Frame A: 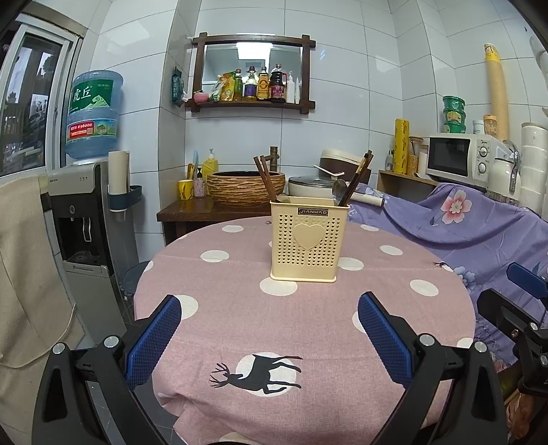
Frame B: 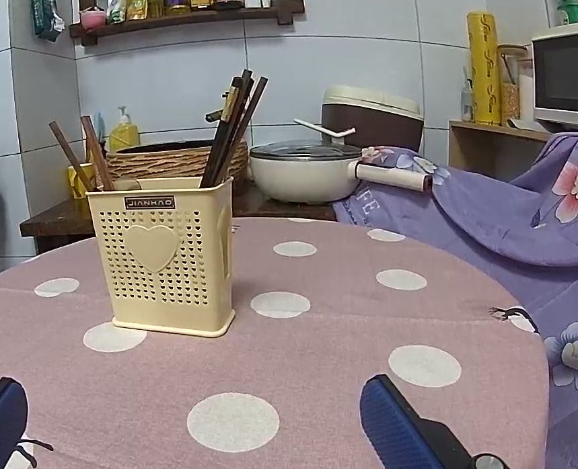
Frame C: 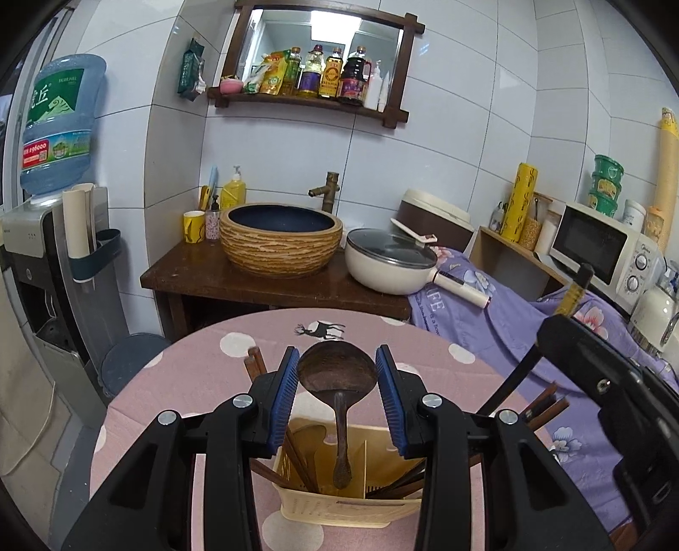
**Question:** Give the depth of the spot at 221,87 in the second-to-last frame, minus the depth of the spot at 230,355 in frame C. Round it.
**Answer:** 86 centimeters.

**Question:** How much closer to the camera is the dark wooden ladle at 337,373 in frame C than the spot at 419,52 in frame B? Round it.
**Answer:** 119 centimeters.

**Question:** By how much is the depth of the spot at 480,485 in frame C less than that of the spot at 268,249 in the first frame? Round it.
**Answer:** 32 centimeters.

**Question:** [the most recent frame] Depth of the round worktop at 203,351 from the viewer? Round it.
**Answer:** 43 centimeters.

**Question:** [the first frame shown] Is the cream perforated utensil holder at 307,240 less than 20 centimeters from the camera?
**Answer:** Nope.

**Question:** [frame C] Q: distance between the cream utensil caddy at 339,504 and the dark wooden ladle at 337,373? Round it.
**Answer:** 13 centimeters.

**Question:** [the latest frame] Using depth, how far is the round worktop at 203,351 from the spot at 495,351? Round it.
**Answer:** 74 centimeters.

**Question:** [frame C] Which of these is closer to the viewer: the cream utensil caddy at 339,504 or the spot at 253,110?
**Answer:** The cream utensil caddy at 339,504.

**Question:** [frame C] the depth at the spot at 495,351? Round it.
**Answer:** 65 centimeters.

